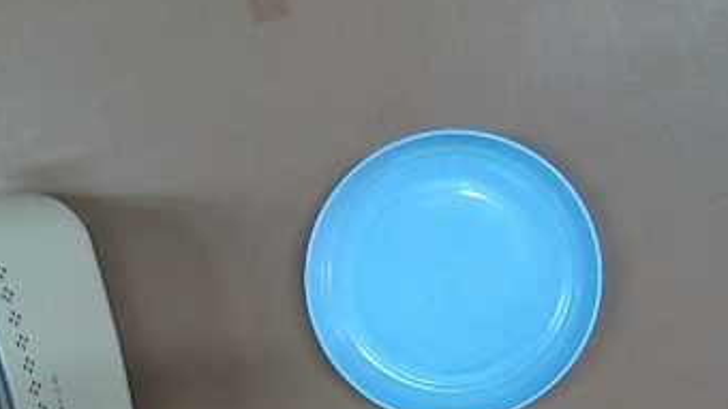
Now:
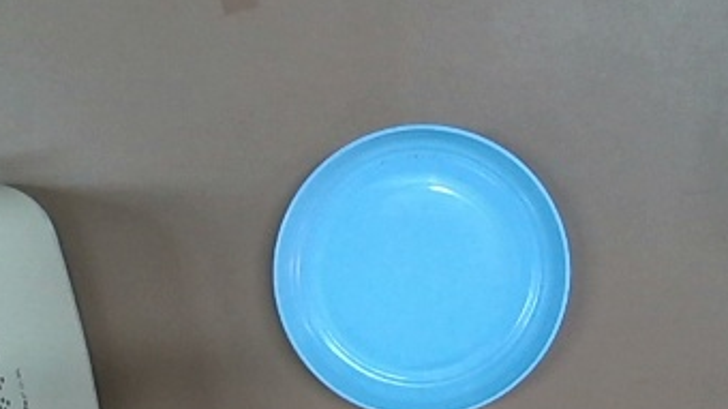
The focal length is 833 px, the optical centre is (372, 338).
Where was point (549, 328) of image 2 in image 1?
[581, 332]
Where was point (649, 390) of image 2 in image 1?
[684, 395]
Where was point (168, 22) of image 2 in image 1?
[200, 32]
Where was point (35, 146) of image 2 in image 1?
[71, 156]
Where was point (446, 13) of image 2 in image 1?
[476, 18]
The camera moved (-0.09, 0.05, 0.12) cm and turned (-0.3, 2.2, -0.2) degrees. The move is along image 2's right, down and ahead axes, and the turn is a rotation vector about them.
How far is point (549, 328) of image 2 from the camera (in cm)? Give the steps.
Match in image 1: (581, 332)
Lens distortion: small
With the camera's turn undone = (581, 332) rotated by (0.3, -2.2, 0.2) degrees = (547, 328)
Disparity in x = 547 − 549 = -2 px, too small to triangulate
Estimated depth ≈ 57.0 cm
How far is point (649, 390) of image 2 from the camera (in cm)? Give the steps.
Match in image 1: (684, 395)
Lens distortion: small
With the camera's turn undone = (684, 395) rotated by (0.3, -2.2, 0.2) degrees = (648, 391)
Disparity in x = 648 − 649 = -1 px, too small to triangulate
Estimated depth ≈ 59.7 cm
